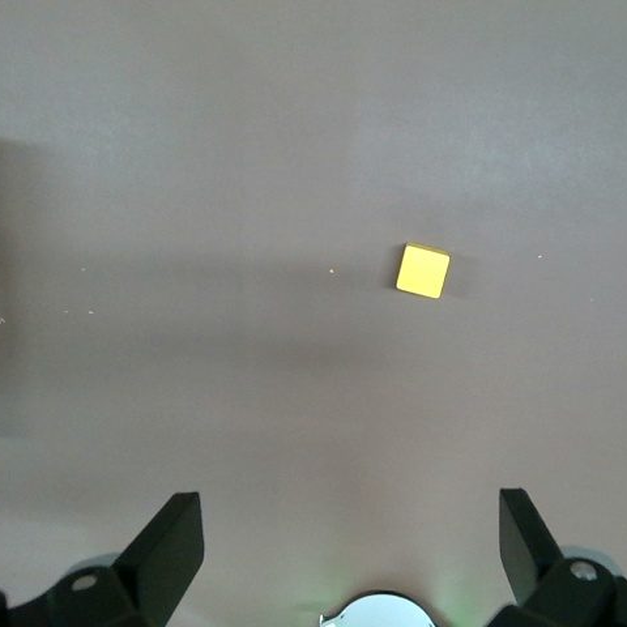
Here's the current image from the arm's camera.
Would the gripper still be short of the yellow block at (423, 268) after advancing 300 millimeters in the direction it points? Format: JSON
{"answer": true}

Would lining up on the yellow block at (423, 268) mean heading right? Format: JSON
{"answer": true}

